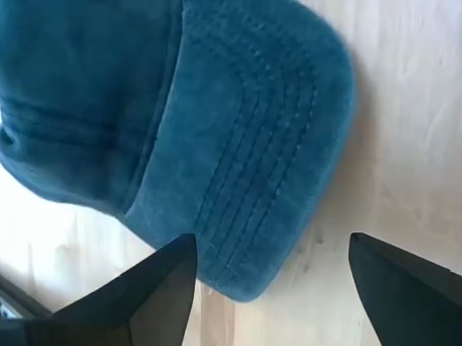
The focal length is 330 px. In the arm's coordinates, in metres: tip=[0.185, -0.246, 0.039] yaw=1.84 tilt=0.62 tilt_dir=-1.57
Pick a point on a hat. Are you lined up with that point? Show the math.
Hat: pixel (198, 167)
Going straight down, the gripper lands at: (301, 223)
Offset right in the picture ≈ -0.051 m
Offset up in the picture ≈ 0.018 m
Picture right, in the arm's axes = (cos(yaw), sin(yaw)) = (cos(1.84), sin(1.84)) = (-0.266, 0.964)
Picture up, in the arm's axes = (-sin(yaw), cos(yaw)) = (-0.964, -0.266)
Move = offset right × picture right + offset up × picture up = -0.051 × (-0.266, 0.964) + 0.018 × (-0.964, -0.266) = (-0.004, -0.054) m
Target = tip + move = (0.185, -0.246) + (-0.004, -0.054) = (0.181, -0.300) m
Length of the move = √((-0.004)² + (-0.054)²) = 0.054 m
Lined up (within 0.02 m)? 0.054 ≥ 0.02, so no
